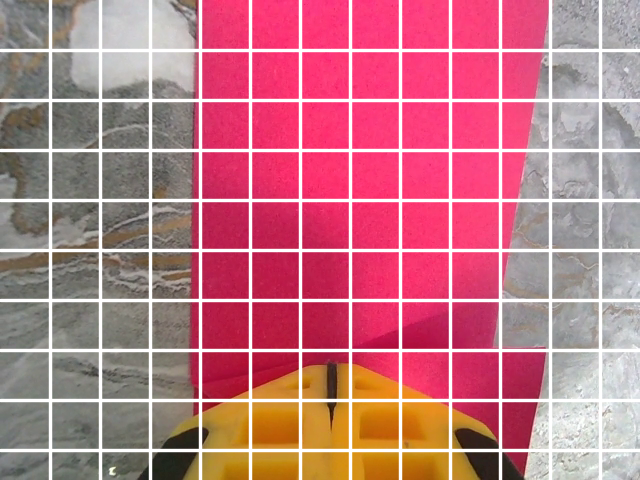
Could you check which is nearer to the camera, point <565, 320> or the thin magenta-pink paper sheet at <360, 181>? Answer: The thin magenta-pink paper sheet at <360, 181>.
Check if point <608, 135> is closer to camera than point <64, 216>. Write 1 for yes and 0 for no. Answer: 0
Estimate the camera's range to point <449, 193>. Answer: About 10.5 cm.
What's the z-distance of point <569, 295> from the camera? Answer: About 14.9 cm.
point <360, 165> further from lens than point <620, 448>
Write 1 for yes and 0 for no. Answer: 0
